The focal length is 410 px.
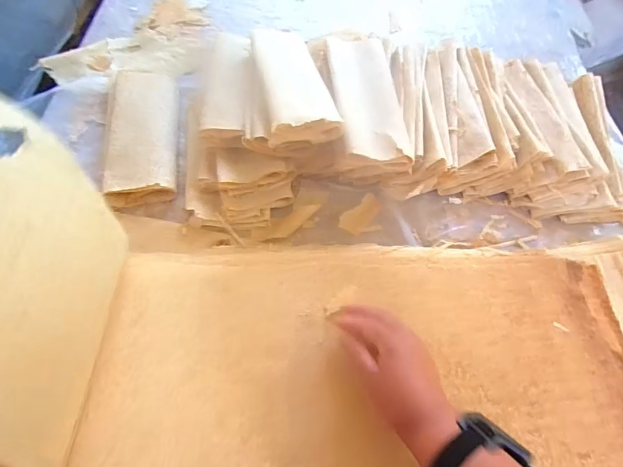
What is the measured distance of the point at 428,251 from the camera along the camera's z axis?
0.551 m

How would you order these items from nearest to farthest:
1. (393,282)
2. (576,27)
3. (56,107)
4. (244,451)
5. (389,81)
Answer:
(244,451) < (393,282) < (389,81) < (56,107) < (576,27)

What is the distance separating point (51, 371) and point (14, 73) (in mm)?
918

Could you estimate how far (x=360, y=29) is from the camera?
888 mm

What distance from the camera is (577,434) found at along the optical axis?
0.436m

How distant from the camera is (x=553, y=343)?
48.6cm

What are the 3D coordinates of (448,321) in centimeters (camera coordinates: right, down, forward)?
(16.5, 10.6, 49.2)

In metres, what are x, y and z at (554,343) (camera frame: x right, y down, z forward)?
(0.291, 0.132, 0.485)

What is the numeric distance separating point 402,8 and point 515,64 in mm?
330

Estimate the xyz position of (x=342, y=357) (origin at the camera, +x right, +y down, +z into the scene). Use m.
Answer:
(0.037, 0.145, 0.479)

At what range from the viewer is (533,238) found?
1.994 ft

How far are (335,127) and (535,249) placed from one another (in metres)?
0.328

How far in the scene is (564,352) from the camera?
0.481 metres

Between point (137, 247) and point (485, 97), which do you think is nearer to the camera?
point (137, 247)

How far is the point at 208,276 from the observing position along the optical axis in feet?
1.760

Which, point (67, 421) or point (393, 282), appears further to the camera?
point (393, 282)

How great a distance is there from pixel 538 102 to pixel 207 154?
0.541m

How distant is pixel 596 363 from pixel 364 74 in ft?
1.636

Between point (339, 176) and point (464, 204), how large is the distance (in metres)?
0.199

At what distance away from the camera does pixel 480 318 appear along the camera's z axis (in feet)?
1.636

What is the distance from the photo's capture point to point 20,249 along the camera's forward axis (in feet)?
0.999

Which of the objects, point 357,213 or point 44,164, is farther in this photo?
point 357,213

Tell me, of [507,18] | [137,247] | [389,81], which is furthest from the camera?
[507,18]
